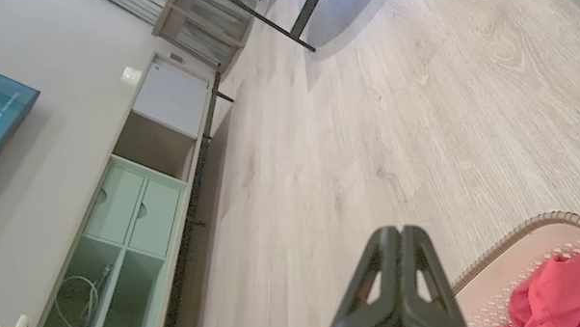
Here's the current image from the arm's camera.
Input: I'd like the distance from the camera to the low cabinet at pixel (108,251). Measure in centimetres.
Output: 183.2
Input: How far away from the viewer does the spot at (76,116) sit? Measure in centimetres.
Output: 309.2
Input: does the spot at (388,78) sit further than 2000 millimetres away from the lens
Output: no
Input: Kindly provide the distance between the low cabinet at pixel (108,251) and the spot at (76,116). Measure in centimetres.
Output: 150.7
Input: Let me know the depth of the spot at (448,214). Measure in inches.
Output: 30.9
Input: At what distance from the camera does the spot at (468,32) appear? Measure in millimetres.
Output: 948
